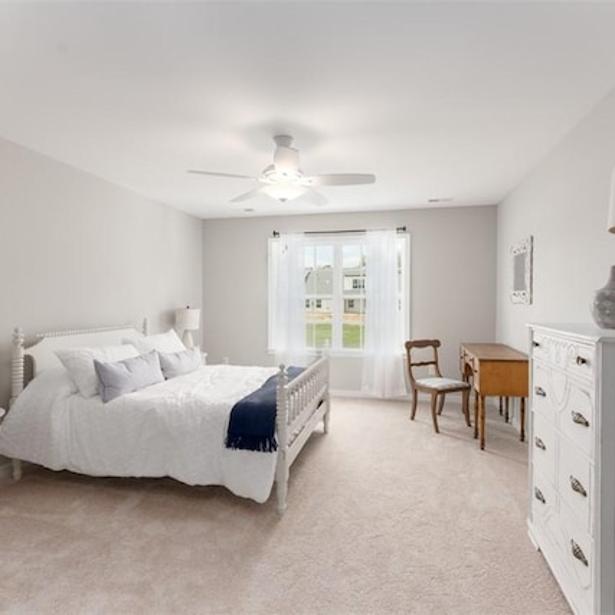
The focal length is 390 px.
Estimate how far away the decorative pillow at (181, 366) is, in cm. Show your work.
Edge pixels: (160, 367), (201, 357)
True size ≈ 38.0 cm
Size in pixels = √((201 - 160)² + (367 - 357)²) = 42 px
Distance from the camera = focal length · true size / size in pixels = 390 · 38.0 / 42 = 352.9 cm
